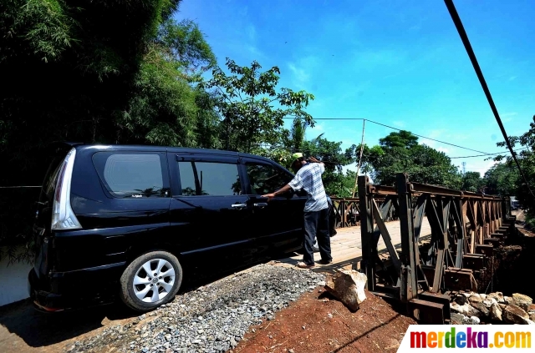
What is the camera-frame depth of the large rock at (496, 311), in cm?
422.7
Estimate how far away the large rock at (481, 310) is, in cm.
452.7
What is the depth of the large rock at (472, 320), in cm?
410.2
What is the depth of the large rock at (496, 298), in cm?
550.0
